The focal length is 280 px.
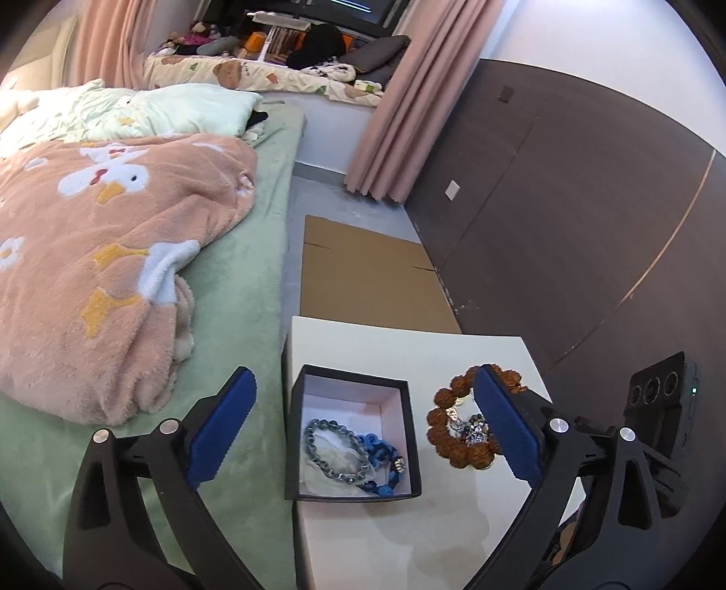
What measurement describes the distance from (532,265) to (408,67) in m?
1.163

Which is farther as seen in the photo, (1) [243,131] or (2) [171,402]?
(1) [243,131]

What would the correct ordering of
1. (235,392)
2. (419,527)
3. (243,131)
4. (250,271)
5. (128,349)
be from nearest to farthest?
(235,392) < (128,349) < (419,527) < (250,271) < (243,131)

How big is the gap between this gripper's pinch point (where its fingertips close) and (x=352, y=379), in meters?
0.129

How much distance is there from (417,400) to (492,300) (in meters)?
0.838

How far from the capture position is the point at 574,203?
701 millimetres

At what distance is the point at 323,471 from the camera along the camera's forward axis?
0.214 meters

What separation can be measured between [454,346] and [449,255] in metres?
0.997

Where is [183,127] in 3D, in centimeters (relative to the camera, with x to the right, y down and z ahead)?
(-43.7, -39.8, 48.6)

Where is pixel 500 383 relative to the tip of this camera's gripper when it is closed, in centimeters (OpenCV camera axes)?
(5.1, 0.0, -4.0)

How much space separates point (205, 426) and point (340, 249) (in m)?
1.217

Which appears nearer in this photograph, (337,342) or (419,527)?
(419,527)

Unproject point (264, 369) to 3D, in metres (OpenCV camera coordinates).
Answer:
(-0.107, 0.085, 0.281)

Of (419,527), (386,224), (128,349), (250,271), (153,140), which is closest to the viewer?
(128,349)

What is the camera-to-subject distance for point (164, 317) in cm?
22.0

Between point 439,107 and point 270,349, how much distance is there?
5.250 ft

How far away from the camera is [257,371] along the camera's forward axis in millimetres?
275

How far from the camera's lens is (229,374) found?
0.257m

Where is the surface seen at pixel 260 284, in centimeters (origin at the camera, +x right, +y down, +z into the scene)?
(-14.0, -0.9, 36.3)

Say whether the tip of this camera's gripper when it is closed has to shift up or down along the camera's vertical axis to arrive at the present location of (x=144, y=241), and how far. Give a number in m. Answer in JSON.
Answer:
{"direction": "up", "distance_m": 0.089}

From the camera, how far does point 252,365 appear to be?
0.278 meters

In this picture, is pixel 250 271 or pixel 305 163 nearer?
pixel 250 271

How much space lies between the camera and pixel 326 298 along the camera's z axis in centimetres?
102.0

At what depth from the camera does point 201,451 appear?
0.199 feet

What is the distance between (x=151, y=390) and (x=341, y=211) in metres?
1.448

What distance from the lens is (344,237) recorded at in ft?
4.413

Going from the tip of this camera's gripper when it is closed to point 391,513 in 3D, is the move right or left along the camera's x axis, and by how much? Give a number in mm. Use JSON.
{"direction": "right", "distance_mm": 28}
